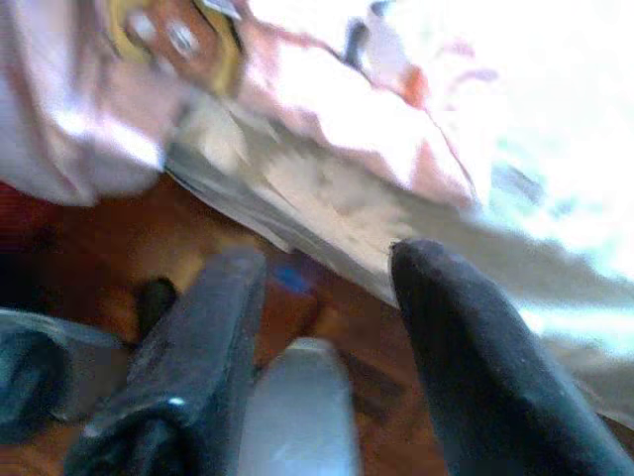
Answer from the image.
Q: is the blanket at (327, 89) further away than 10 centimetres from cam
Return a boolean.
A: true
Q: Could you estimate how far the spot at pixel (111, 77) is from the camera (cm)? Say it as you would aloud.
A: twenty-five centimetres
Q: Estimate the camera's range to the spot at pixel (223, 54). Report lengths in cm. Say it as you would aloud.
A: twenty-four centimetres
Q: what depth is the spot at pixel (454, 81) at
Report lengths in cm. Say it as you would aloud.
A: twenty-two centimetres
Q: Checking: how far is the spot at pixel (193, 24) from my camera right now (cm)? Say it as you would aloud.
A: twenty-three centimetres
